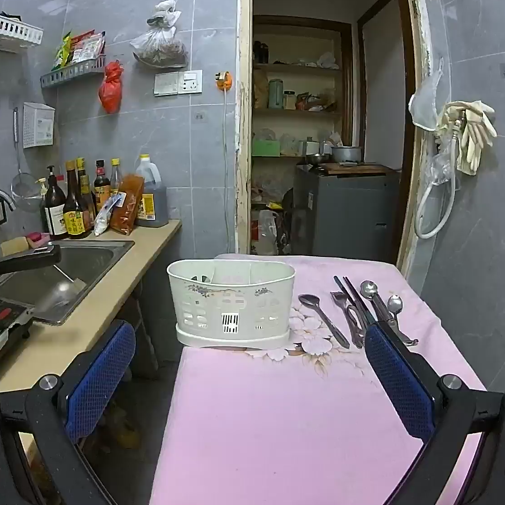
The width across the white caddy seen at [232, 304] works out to 17.4 cm.
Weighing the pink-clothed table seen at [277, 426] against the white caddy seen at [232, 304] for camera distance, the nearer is the pink-clothed table.
